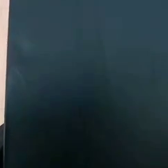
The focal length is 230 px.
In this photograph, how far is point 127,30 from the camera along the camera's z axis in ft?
0.23

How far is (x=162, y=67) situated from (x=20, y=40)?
0.04 meters

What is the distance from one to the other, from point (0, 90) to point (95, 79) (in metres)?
0.07

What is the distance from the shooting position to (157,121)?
2.60 inches

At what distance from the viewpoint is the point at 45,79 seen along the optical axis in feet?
0.21

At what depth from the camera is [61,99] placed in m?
0.07

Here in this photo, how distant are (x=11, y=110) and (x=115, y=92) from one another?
30 millimetres

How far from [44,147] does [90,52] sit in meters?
0.03

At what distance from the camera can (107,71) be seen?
0.07 meters

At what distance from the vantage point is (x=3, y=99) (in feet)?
0.36

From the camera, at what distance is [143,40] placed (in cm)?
6.9

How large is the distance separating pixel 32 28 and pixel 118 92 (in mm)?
32

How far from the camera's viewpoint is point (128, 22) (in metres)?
0.07

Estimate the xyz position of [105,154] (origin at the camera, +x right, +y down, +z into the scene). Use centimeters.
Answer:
(0.6, 2.0, 6.3)

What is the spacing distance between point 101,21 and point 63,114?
30mm

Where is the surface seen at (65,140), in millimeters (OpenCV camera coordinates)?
(-5, 16, 63)

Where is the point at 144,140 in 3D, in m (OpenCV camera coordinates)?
(0.017, 0.016, 0.065)

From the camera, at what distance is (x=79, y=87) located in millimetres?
65
